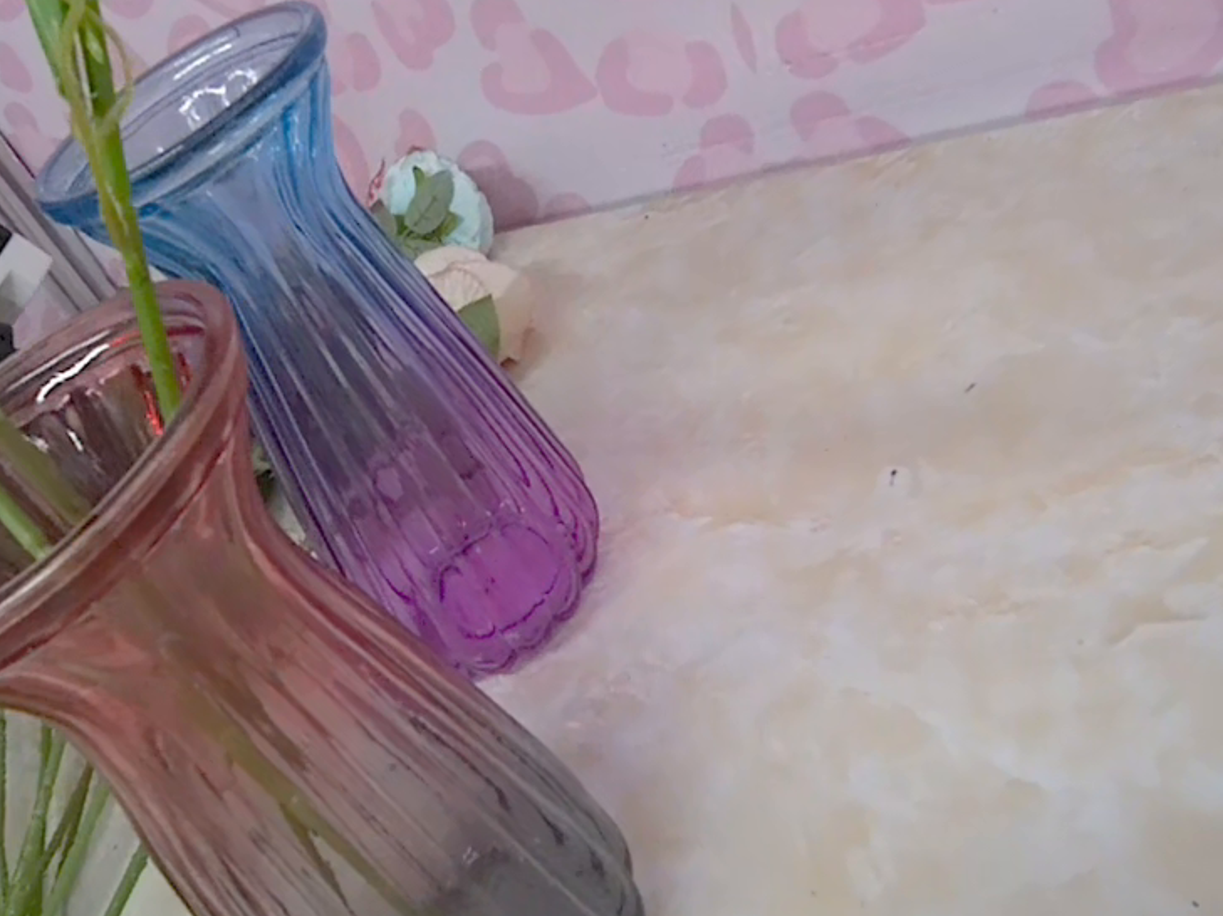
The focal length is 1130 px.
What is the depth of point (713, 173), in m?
0.656
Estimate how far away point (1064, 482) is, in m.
0.381
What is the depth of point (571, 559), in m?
0.437
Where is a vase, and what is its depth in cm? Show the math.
Pixel: (438, 485)
Endpoints: (186, 48), (530, 652)
Apparent size = sqrt((530 - 186)^2 + (652 - 48)^2) = 695 px
Actual size: about 23.3 cm
Distance = focal length * actual size / apparent size = 1130 * 23.3 / 695 = 37.9 cm
